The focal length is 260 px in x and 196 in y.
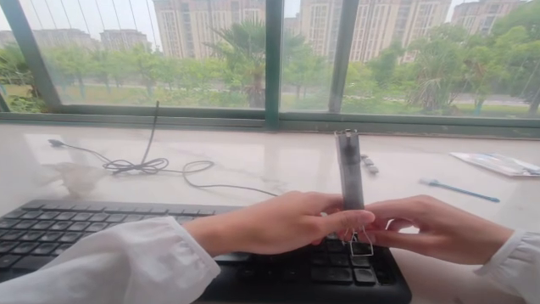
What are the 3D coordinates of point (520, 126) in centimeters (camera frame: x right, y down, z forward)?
(77.5, -10.3, 78.9)

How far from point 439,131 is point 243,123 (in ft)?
2.059

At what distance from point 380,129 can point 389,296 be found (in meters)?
0.731

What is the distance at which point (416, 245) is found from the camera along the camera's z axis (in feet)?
0.682

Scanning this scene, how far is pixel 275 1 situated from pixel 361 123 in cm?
46.8

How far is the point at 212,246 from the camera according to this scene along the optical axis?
18.1 centimetres

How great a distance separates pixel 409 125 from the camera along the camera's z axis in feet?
2.717

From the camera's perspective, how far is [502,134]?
80.1 centimetres

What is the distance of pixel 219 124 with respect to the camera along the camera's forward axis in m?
0.868

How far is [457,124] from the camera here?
2.648ft

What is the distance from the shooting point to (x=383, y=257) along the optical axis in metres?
0.233

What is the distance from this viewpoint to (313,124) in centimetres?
83.1

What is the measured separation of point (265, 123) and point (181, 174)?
413 millimetres

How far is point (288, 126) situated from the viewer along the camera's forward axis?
2.671 feet

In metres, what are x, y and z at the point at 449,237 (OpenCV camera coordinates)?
(0.149, 0.094, 0.201)

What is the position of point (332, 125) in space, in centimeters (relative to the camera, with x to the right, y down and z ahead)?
(19.7, -10.8, 82.8)
